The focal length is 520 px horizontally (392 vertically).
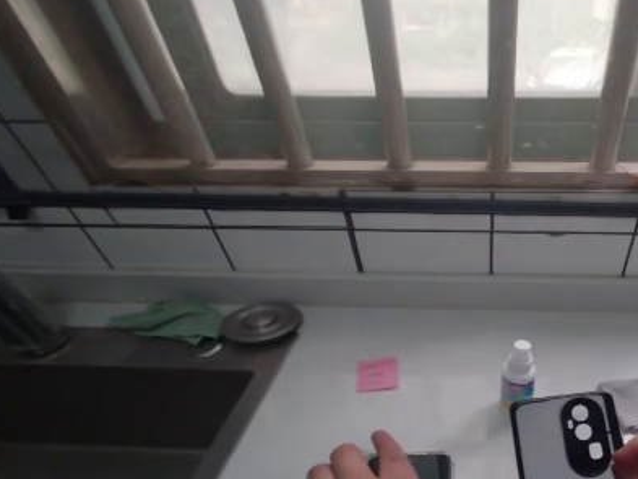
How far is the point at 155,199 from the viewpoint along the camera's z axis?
61.9 cm

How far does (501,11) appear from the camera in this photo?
1.305 ft

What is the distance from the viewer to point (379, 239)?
0.596 m

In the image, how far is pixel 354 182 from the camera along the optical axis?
0.543 meters

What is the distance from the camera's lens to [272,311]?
0.634 metres

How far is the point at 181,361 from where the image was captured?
621 mm

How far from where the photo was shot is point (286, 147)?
55.1 centimetres

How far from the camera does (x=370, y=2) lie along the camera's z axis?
16.98 inches

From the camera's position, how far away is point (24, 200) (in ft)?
2.169
